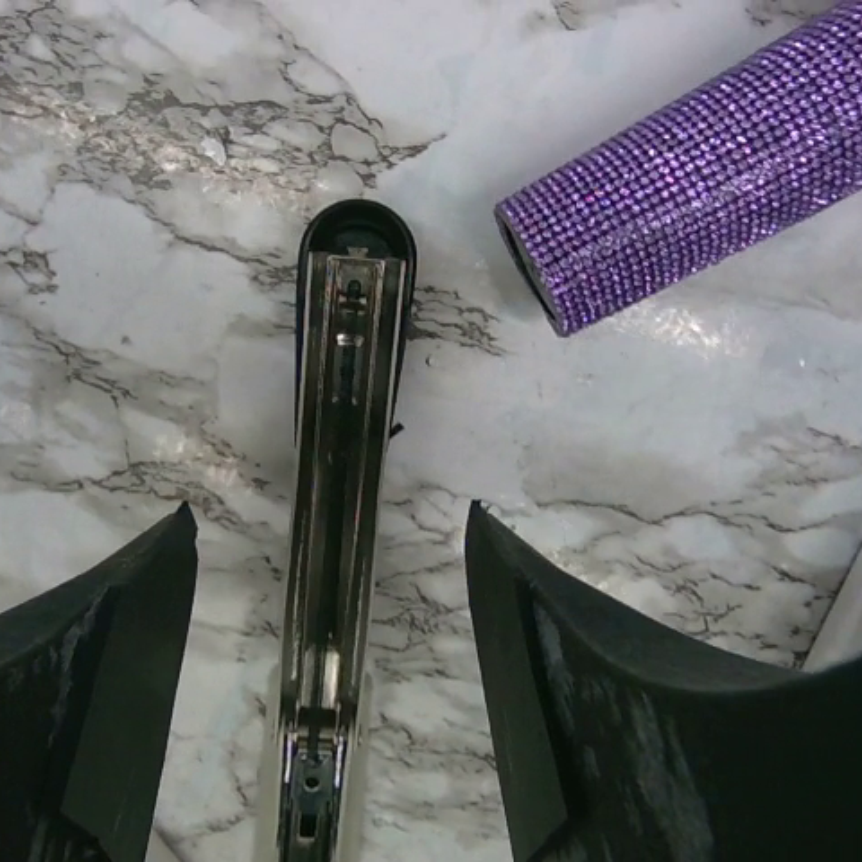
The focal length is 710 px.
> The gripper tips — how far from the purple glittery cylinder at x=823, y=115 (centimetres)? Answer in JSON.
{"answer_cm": 13.4}
